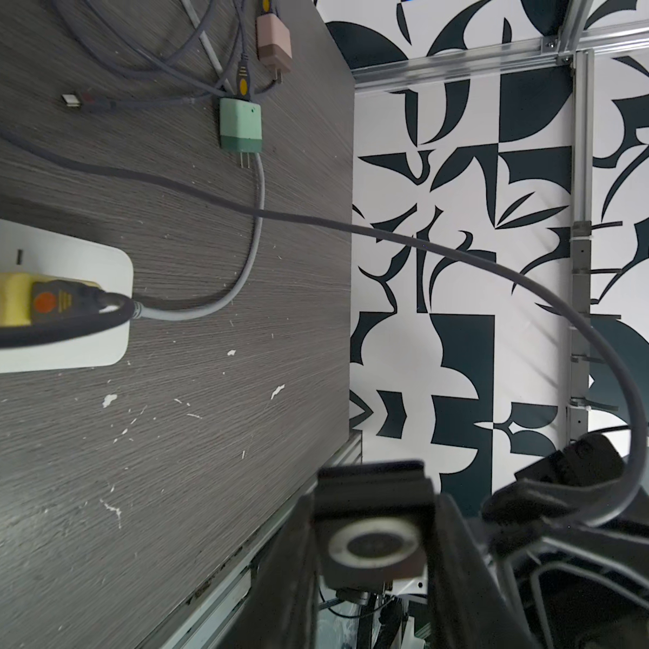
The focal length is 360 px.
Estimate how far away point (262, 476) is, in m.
0.467
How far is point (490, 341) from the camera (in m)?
0.748
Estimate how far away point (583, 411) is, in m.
0.681
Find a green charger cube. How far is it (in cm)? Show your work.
Position in the image: (237, 113)
Endpoints: (219, 125), (260, 125)
Span in pixels = 260 - 219 = 41 px
Actual span ≈ 4.1 cm
Depth = focal length × actual span / span in pixels = 360 × 4.1 / 41 = 36.0 cm
